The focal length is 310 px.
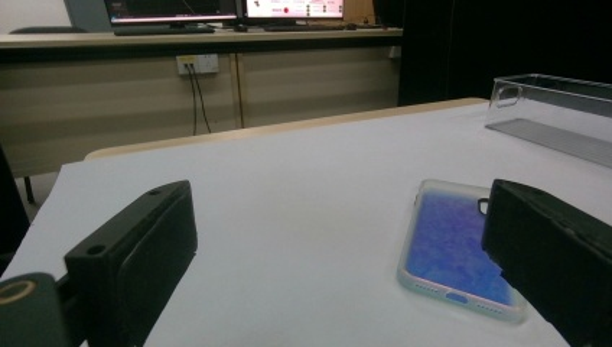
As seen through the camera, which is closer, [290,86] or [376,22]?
[290,86]

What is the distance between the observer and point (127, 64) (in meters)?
1.22

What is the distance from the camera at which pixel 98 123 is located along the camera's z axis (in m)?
1.25

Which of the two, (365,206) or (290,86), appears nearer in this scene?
(365,206)

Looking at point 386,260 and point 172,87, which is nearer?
point 386,260

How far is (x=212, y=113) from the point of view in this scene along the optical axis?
1.46 m

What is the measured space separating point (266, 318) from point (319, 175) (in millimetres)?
183

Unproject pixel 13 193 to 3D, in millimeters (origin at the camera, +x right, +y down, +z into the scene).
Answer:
(-908, 59, 965)

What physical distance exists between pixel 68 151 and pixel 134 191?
1214mm

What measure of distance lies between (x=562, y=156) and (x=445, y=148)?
139 millimetres

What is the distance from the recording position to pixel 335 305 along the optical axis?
193 millimetres

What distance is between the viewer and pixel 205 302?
0.641 ft

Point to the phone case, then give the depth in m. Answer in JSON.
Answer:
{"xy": [455, 245], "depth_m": 0.241}

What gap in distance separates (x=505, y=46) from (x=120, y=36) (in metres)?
1.42

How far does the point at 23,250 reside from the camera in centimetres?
23.8

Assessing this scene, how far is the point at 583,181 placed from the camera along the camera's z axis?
334 millimetres

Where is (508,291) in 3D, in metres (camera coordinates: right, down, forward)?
(0.131, 0.076, 0.202)

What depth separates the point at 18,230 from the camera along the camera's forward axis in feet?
3.28
